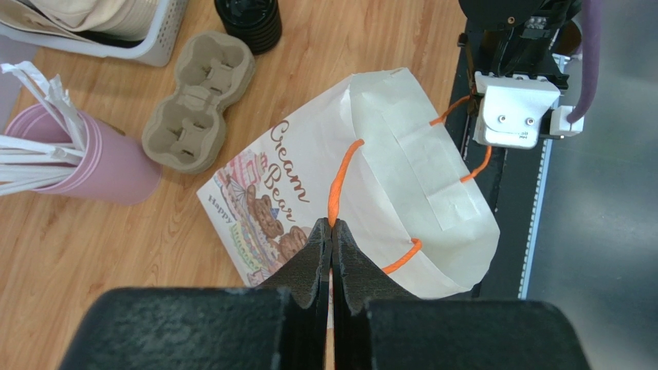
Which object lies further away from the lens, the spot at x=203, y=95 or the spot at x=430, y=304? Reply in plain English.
The spot at x=203, y=95 is further away.
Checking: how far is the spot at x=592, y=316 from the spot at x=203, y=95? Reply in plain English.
Roughly 65.3 cm.
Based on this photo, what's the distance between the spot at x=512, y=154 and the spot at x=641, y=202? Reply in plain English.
I'd say 20.5 cm.
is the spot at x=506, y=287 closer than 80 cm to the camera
yes
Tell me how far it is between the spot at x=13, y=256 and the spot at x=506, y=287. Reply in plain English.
Roughly 75.8 cm.
